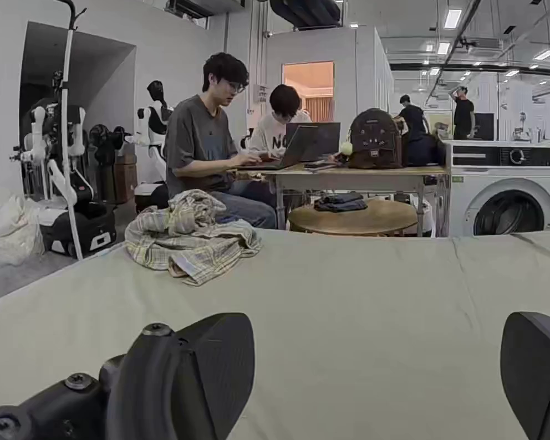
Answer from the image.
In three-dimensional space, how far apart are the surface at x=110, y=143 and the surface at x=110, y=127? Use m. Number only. 0.80
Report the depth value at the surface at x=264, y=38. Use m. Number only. 5.91
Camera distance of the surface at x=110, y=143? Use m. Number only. 4.05
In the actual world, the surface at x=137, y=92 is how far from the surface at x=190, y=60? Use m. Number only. 1.41
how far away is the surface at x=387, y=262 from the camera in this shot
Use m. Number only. 0.74
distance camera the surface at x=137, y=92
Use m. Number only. 4.40
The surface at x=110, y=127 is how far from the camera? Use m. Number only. 4.63
